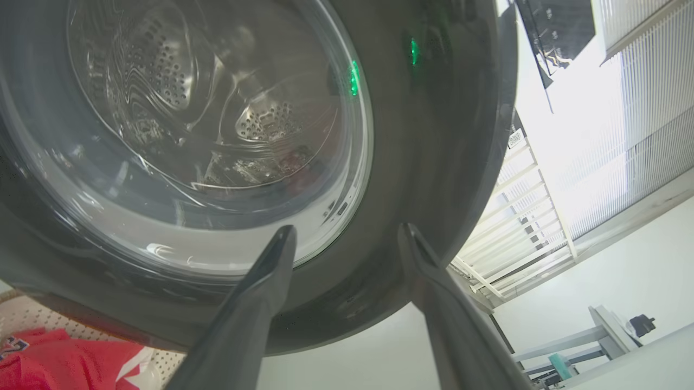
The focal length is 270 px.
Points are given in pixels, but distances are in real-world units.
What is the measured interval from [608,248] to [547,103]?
2.670 m

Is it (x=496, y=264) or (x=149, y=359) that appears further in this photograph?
(x=496, y=264)

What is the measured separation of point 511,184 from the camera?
165.7 cm

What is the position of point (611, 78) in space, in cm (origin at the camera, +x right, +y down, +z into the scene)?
(141.3, -59.9, 132.1)

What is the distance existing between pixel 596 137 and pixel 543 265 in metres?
1.226

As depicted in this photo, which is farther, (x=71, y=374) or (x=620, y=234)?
(x=620, y=234)

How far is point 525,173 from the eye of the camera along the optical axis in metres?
1.607

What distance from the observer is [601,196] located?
1.940 metres

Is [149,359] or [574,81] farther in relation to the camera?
[149,359]

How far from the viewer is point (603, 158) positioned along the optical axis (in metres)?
1.693

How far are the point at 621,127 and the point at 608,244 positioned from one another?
1094 mm

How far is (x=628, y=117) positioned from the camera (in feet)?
4.917

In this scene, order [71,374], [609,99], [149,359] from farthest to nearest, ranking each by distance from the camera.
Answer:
1. [609,99]
2. [149,359]
3. [71,374]

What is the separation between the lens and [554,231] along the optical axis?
2.006 meters

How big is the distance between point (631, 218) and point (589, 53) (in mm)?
2715

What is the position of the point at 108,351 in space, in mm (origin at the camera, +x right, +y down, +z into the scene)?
(-336, 228, 346)

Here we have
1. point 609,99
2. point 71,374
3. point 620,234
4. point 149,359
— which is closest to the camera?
point 71,374

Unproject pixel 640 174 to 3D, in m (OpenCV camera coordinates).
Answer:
(2.181, -0.115, 1.840)

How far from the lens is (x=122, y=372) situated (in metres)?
0.355

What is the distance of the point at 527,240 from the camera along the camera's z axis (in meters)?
2.051

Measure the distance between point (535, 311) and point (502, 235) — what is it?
884 mm

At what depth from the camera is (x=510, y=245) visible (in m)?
2.060

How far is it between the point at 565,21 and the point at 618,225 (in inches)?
108.63
